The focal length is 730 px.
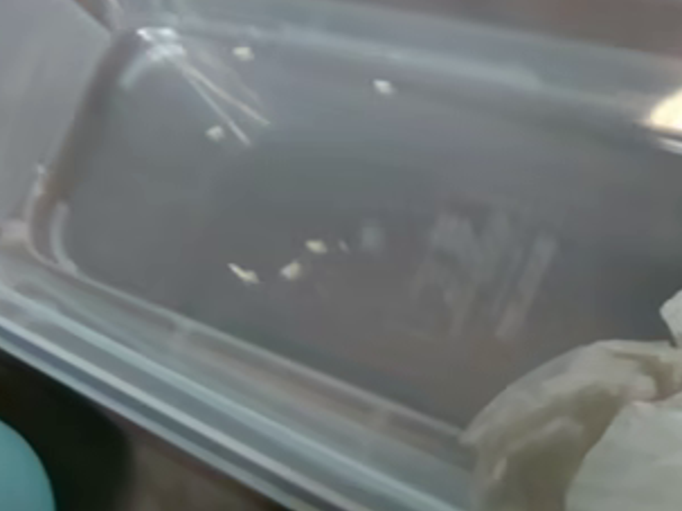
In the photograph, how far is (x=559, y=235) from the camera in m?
0.226

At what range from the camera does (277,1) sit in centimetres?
30.5

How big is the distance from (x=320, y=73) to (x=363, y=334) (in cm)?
10.5

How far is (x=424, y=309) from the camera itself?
0.237 meters

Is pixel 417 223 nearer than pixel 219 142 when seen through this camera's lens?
Yes

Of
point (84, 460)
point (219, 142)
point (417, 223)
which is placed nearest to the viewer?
point (417, 223)

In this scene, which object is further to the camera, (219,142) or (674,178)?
(219,142)

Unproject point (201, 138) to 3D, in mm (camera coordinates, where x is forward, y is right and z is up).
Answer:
(301, -54, 46)

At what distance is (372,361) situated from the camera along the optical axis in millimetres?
239

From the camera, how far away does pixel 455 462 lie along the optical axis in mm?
217

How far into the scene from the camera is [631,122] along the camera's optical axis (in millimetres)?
227

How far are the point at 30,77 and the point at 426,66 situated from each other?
15.8 centimetres

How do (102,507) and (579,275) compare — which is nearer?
(579,275)

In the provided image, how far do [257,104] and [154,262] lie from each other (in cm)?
7.3

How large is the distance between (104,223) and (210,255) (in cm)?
5.6

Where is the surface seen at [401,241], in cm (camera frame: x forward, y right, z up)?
(24.8, 2.1, 0.4)

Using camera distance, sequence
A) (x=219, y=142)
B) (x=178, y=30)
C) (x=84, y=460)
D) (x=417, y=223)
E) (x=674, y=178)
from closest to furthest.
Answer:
(x=674, y=178) → (x=417, y=223) → (x=84, y=460) → (x=219, y=142) → (x=178, y=30)

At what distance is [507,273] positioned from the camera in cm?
22.9

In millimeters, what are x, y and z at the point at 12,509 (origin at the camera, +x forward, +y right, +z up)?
(242, -104, -82)

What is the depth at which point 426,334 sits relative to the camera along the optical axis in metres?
0.234

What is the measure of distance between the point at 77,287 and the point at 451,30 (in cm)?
17.5

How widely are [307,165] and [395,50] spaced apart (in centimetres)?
5.3

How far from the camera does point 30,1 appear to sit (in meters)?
0.302
